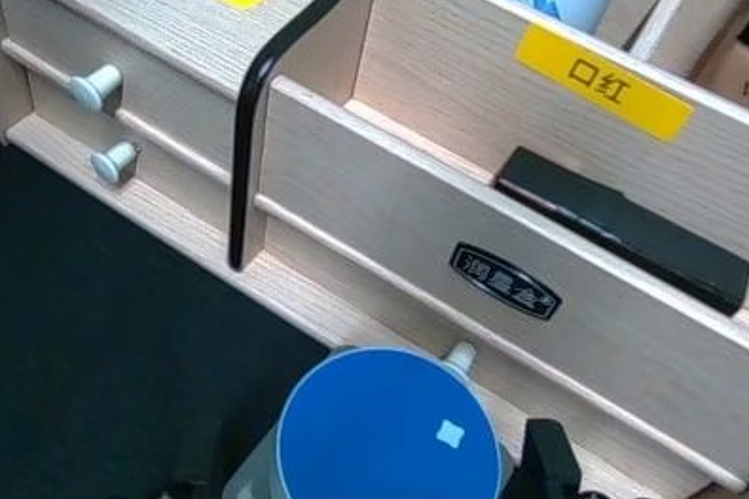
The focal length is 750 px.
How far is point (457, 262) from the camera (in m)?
0.199
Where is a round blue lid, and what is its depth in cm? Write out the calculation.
Position in the image: (385, 460)
Endpoints: (277, 458), (497, 458)
Size in pixels = 497 - 277 = 220 px
Real size ≈ 5.2 cm
Depth = focal length * real size / size in pixels = 750 * 5.2 / 220 = 17.7 cm
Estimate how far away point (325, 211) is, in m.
0.219
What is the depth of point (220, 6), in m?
0.226
